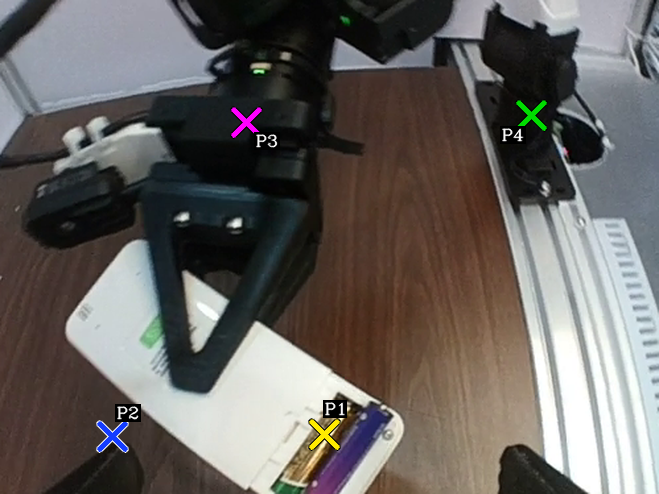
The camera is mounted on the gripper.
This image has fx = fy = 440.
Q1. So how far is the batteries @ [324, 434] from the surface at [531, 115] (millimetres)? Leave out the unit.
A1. 365

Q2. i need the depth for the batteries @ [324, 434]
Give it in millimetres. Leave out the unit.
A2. 149

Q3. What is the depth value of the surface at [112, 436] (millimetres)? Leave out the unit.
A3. 300

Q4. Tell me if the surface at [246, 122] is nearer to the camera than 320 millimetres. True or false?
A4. True.

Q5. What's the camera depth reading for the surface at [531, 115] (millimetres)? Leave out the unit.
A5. 388

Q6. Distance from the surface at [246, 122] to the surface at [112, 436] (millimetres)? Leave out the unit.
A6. 285

